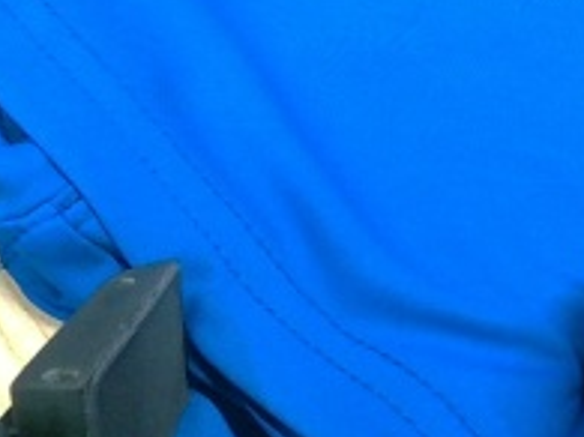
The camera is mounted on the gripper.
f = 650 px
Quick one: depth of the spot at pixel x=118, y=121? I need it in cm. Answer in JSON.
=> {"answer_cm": 10.4}
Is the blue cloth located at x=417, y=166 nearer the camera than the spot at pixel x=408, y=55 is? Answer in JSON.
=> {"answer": true}
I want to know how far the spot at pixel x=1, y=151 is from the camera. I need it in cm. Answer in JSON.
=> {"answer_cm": 9.4}
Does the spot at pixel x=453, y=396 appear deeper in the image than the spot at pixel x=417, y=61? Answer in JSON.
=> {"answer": false}
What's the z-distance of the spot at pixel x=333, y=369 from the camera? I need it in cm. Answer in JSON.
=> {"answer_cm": 9.0}
